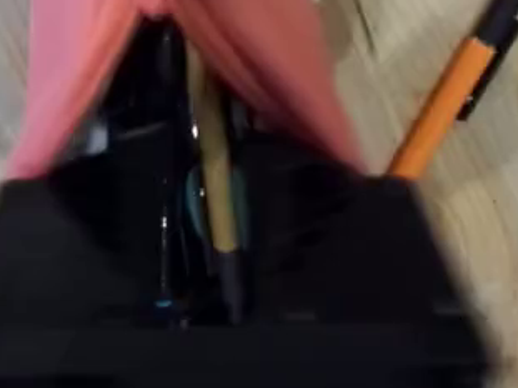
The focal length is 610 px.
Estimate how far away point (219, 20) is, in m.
0.170
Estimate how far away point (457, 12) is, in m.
0.230
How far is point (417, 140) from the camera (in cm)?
24.2
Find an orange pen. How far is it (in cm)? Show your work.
Pixel: (472, 69)
Edges: (452, 61), (487, 83)
Size in the image = sqrt((487 - 452)**2 + (83 - 61)**2) = 41 px
Actual size ~ 1.6 cm
Depth = focal length * actual size / size in the image = 610 * 1.6 / 41 = 23.8 cm
